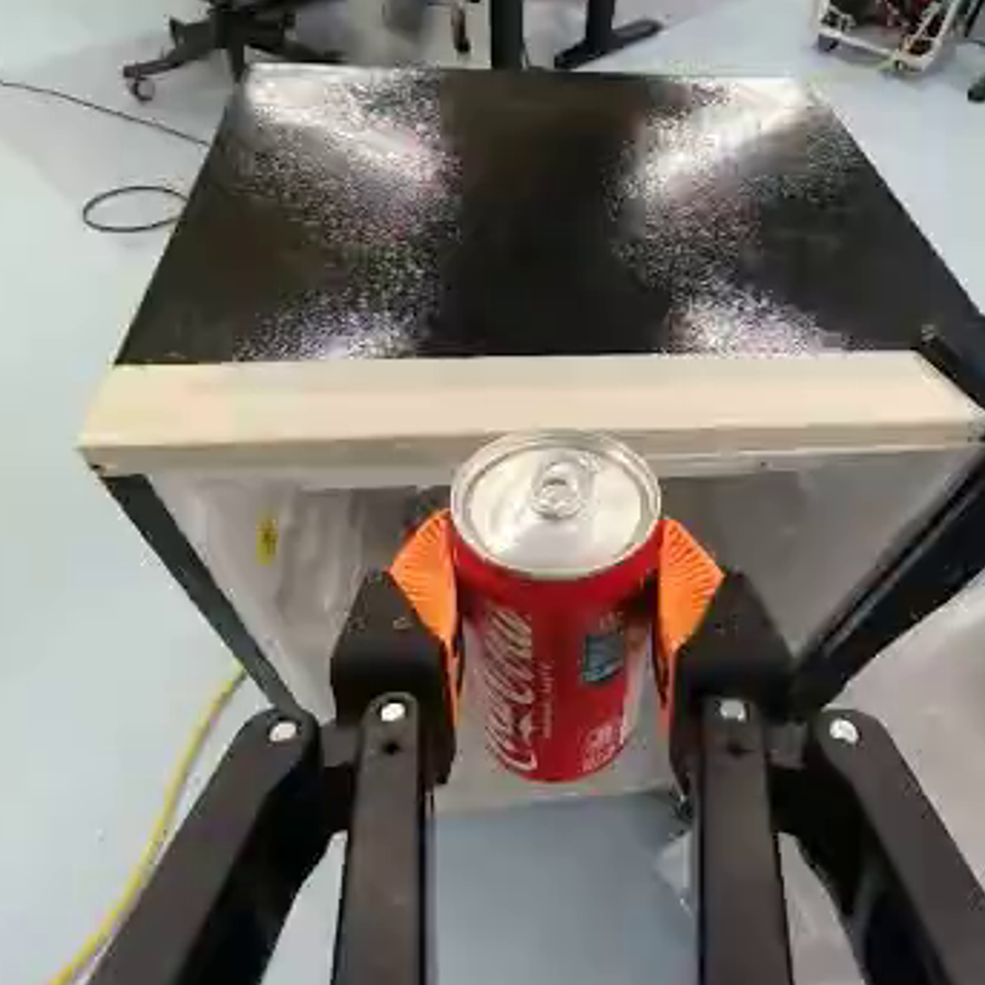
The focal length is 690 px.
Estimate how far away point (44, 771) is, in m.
0.907
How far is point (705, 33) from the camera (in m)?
2.746
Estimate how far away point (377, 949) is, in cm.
8.9
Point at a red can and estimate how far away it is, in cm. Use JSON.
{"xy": [552, 512], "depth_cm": 17.5}
